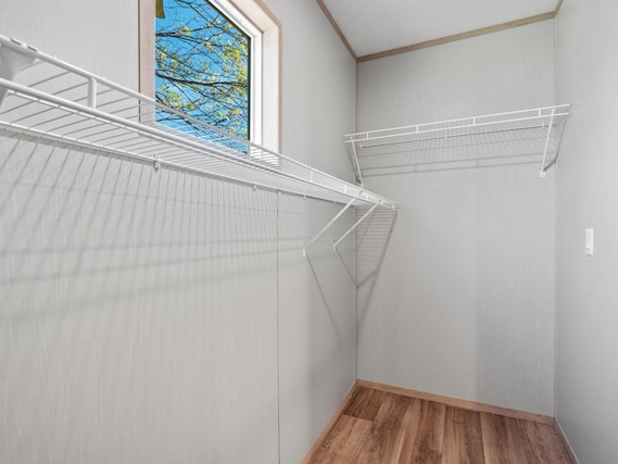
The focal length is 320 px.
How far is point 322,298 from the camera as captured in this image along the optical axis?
6.14ft

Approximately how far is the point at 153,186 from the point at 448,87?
6.84 ft

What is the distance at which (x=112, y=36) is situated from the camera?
76 centimetres

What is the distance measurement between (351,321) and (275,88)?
1.64 meters

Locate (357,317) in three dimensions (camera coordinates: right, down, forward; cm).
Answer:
(38, 66, 245)

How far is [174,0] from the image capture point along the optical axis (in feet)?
3.61

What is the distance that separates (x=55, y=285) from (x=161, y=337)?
0.31m

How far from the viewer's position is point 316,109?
1822mm

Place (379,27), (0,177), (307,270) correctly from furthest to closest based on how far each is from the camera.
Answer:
(379,27) > (307,270) > (0,177)

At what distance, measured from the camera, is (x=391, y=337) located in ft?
7.70

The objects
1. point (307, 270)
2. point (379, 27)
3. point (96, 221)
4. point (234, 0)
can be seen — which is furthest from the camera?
point (379, 27)

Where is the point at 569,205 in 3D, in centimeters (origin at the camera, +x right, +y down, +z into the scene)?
(139, -14, 167)

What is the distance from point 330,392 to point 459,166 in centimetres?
170

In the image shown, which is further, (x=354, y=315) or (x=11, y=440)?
(x=354, y=315)

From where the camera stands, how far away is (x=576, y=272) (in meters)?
1.59

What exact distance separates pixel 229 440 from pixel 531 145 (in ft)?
7.40

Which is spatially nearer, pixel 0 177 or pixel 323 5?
pixel 0 177

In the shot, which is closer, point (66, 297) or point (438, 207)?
point (66, 297)

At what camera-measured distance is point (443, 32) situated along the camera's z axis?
6.93ft

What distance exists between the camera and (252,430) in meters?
1.26

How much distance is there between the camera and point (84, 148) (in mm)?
708

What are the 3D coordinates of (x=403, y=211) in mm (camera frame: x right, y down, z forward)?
(687, -149, 2305)

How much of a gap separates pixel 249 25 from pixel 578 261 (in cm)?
191
